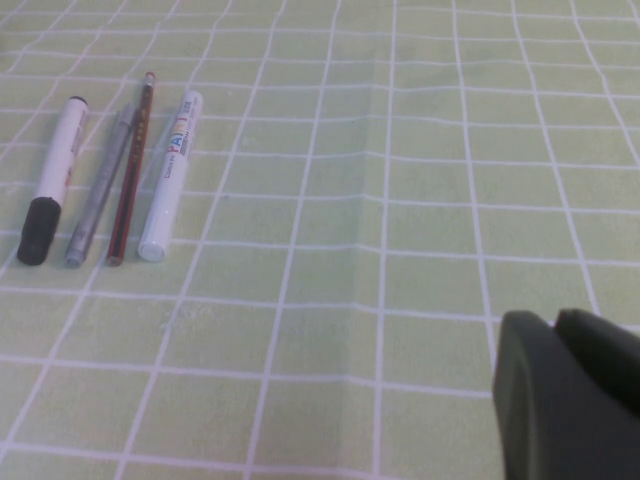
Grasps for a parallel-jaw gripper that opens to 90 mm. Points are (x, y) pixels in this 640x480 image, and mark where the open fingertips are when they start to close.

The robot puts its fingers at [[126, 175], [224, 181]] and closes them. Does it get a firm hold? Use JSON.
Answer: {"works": true}

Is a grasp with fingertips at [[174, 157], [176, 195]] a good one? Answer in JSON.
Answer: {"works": false, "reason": "too_narrow"}

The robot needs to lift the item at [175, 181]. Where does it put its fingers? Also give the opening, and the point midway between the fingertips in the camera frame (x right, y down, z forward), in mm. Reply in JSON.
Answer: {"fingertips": [[147, 170], [207, 169]], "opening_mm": 35, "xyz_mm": [-79, -45, 356]}

